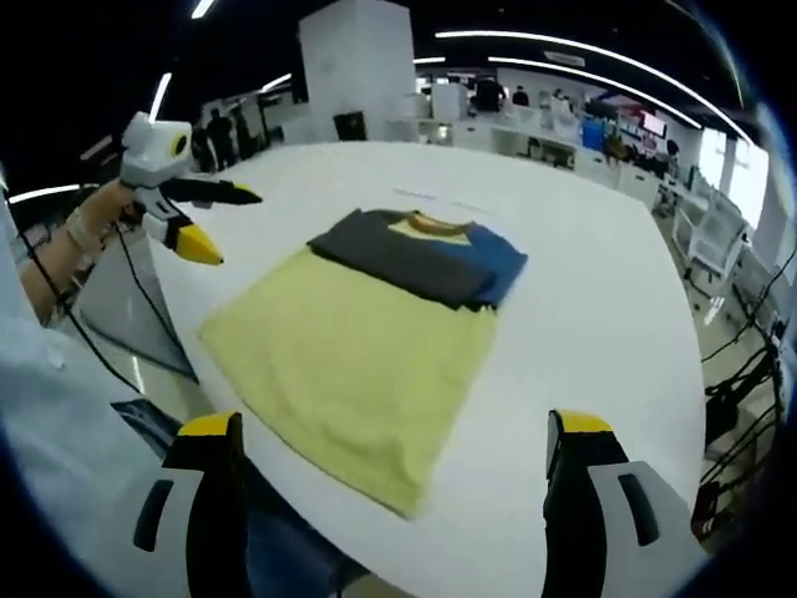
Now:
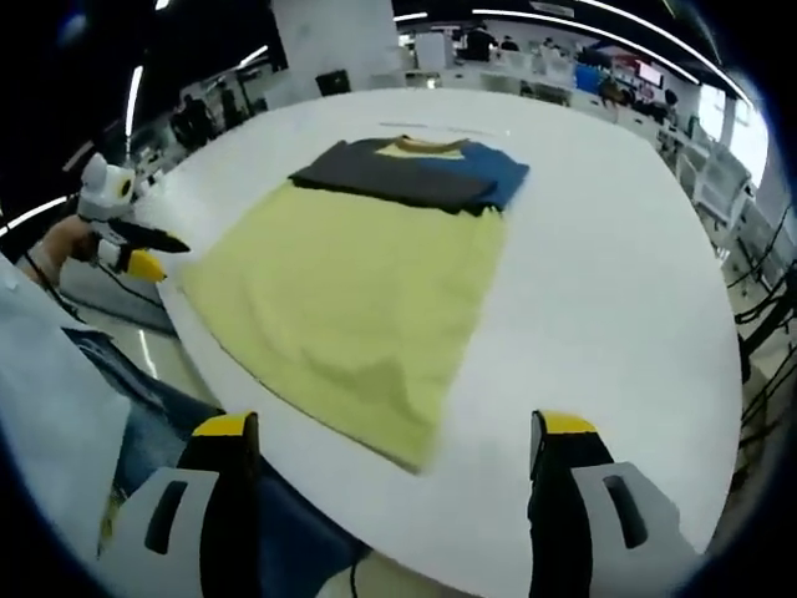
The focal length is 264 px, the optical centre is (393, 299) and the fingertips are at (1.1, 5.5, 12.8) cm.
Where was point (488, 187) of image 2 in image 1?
[487, 281]
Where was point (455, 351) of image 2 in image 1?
[444, 429]
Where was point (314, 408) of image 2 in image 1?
[329, 465]
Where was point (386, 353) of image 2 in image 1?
[389, 432]
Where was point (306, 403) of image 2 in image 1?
[323, 462]
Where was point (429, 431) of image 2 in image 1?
[421, 490]
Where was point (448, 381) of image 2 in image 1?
[437, 452]
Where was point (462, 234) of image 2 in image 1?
[459, 331]
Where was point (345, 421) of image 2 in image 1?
[354, 478]
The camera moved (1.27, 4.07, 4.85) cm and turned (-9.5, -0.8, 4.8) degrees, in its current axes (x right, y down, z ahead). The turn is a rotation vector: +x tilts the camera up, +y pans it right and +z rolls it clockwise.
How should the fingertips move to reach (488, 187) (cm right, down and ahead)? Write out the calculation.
Match in image 1: (487, 281)
Lens distortion: too large to triangulate
Estimated depth ~ 27.2 cm
Right of the camera ~ 11.0 cm
Down from the camera ~ -13.0 cm
Offset = (right, down, depth) - fingertips = (11.0, -13.0, 27.2) - (1.1, 5.5, 12.8) = (9.9, -18.5, 14.4) cm
Between the fingers? no
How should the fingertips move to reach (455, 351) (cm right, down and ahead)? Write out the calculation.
Match in image 1: (444, 429)
Lens distortion: too large to triangulate
Estimated depth ~ 16.7 cm
Right of the camera = (x - centre x) * depth / focal length = (455 - 393) * 16.7 / 264 = 3.9 cm
Down from the camera = (y - centre y) * depth / focal length = (351 - 299) * 16.7 / 264 = 3.3 cm
Offset = (right, down, depth) - fingertips = (3.9, 3.3, 16.7) - (1.1, 5.5, 12.8) = (2.8, -2.2, 3.9) cm
Between the fingers? no
